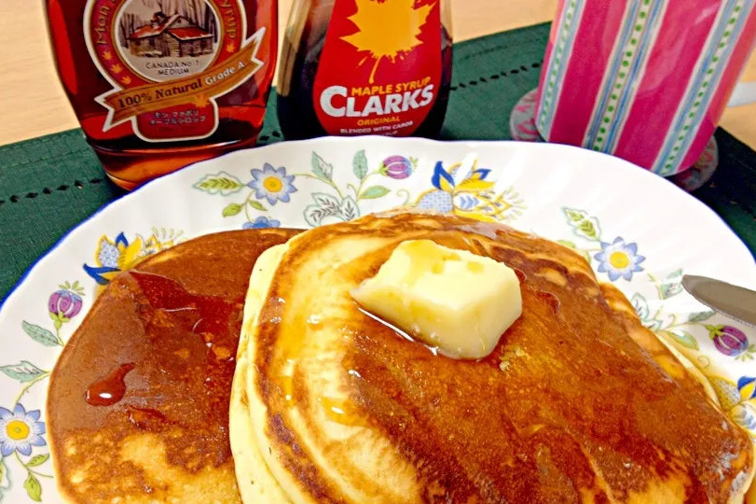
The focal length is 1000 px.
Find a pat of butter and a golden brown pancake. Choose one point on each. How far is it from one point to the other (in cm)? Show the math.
Pat of butter: pixel (444, 298), depth ~ 24.4 cm
Golden brown pancake: pixel (482, 441), depth ~ 24.2 cm
Offset across the image ~ 3.6 cm
Depth offset = 24.4 - 24.2 = 0.2 cm
Distance = sqrt(offset across the image**2 + depth offset**2) = sqrt(3.6**2 + 0.2**2) = 3.6 cm
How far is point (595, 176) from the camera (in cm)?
34.6
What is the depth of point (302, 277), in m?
0.266
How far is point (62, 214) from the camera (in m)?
0.347
